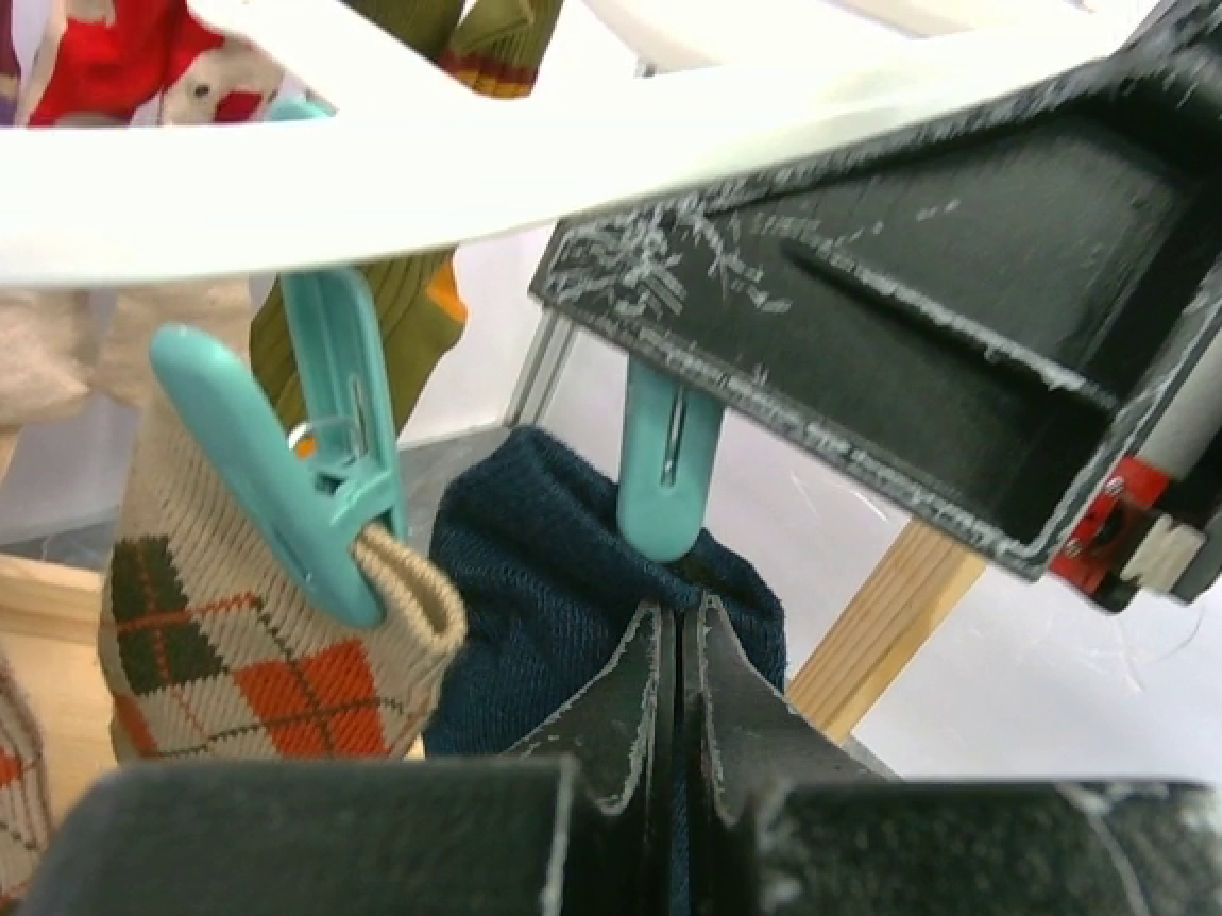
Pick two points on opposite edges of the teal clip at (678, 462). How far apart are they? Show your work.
True size ≈ 1.5 cm
Edges: (621, 458), (712, 465)
Size in pixels = √((712 − 621)² + (465 − 458)²) = 91 px
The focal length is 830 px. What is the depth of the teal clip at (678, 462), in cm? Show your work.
Distance from the camera = focal length × true size ÷ size in pixels = 830 × 1.5 ÷ 91 = 13.7 cm
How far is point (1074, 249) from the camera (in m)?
0.11
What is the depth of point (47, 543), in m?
0.54
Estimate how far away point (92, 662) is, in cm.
48.5
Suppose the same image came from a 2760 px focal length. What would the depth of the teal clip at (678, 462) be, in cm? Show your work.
Distance from the camera = focal length × true size ÷ size in pixels = 2760 × 1.5 ÷ 91 = 45.5 cm
